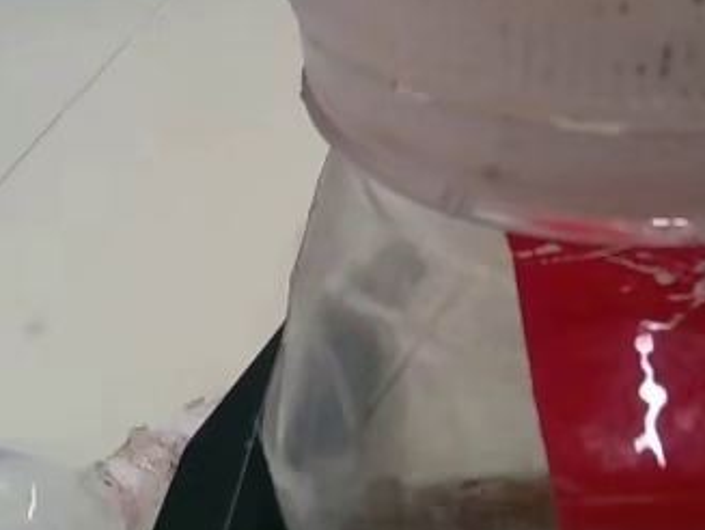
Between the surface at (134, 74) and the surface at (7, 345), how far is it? ~0.206m.
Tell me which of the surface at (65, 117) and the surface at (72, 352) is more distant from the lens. The surface at (65, 117).
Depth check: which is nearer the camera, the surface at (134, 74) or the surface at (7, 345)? The surface at (7, 345).
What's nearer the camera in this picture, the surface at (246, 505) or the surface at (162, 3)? The surface at (246, 505).
